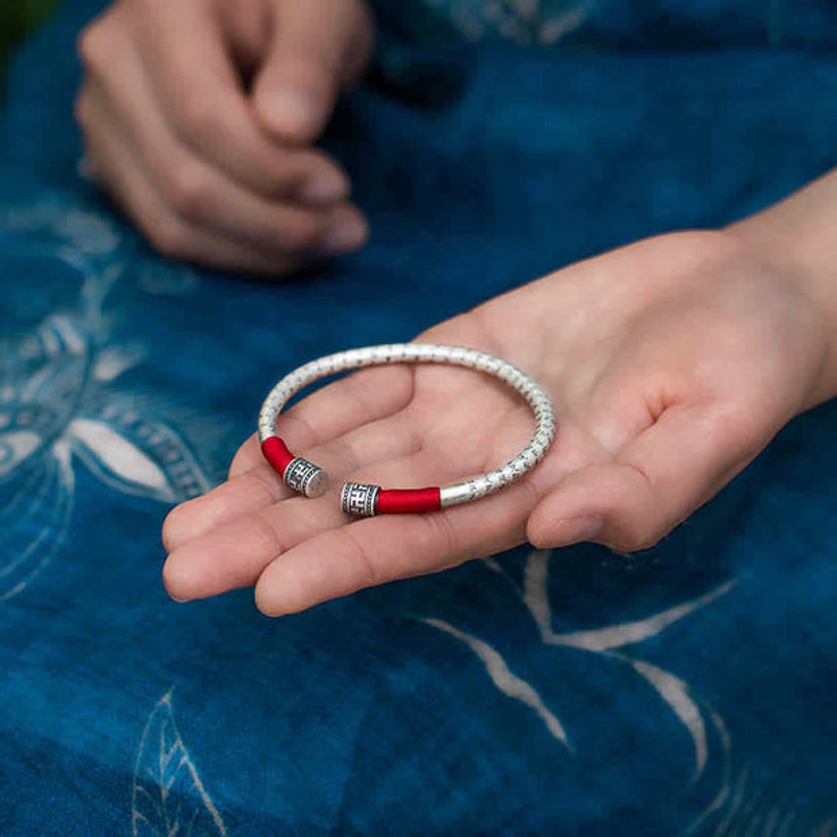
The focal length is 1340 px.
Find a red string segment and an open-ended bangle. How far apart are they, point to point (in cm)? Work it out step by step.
Red string segment: pixel (408, 501), depth ≈ 28.2 cm
Open-ended bangle: pixel (402, 497), depth ≈ 28.3 cm
Offset across the image ≈ 0.1 cm
Depth offset = 28.3 - 28.2 = 0.1 cm
Straight-line distance = sqrt(offset across the image^2 + depth offset^2) = sqrt(0.1^2 + 0.1^2) = 0.1 cm
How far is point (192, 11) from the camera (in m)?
0.41
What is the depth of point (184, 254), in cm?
42.2
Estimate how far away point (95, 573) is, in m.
0.31
